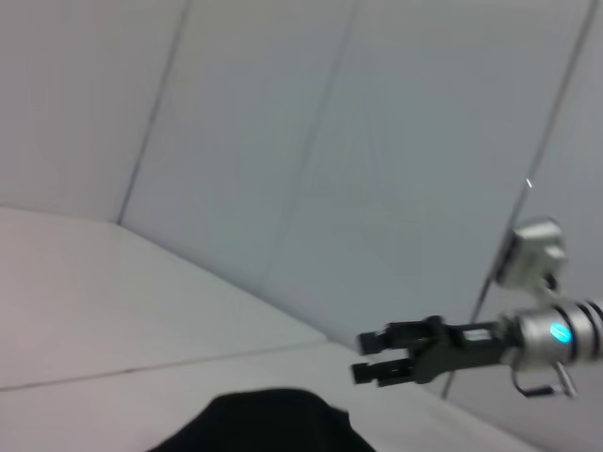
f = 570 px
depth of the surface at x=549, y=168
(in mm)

Roughly 820 mm.

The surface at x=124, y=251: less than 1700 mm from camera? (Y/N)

Y.

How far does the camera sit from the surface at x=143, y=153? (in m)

Close to 1.212 m.

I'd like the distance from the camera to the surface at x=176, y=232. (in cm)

That's 116.0 cm.

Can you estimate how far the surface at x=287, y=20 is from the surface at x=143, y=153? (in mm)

My estimate is 409 mm.

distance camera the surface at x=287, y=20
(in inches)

It's about 41.5 in away.

